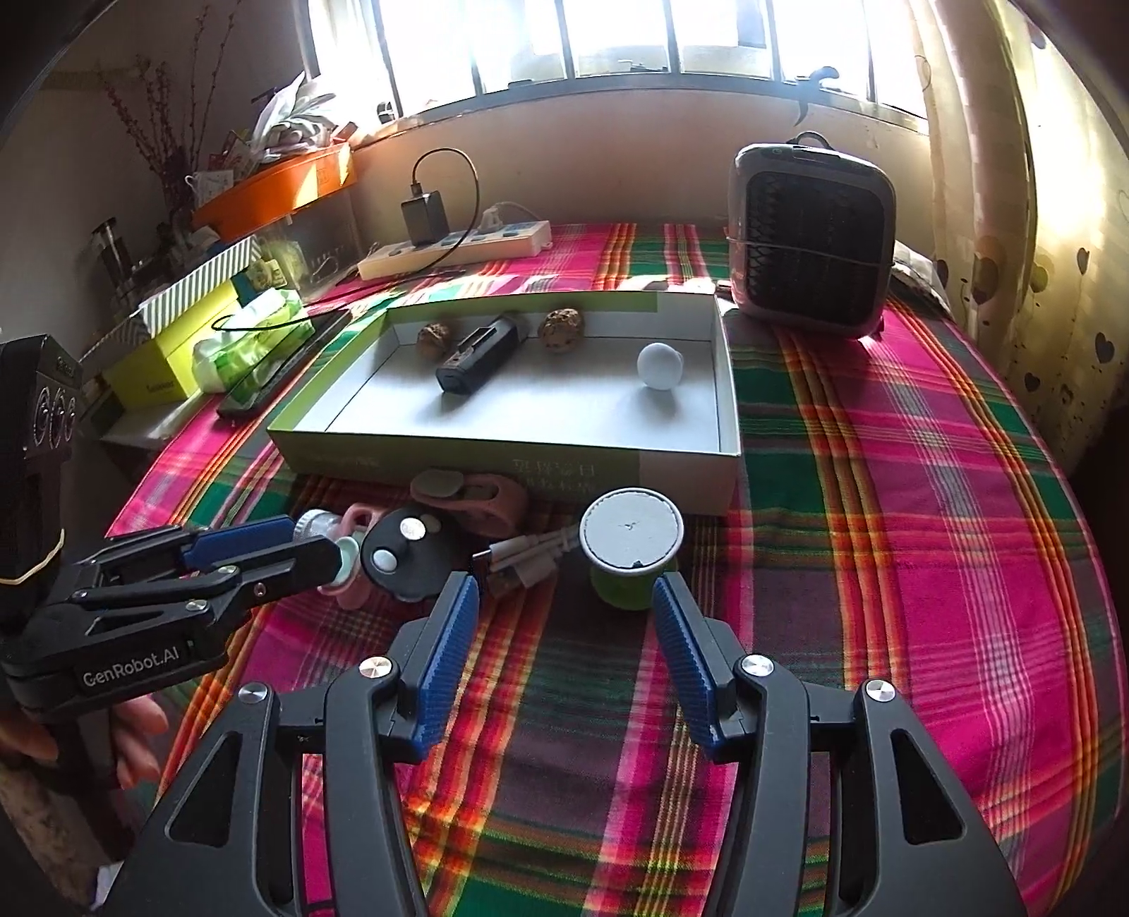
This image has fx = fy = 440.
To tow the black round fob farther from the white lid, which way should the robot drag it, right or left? left
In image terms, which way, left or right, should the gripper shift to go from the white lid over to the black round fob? left
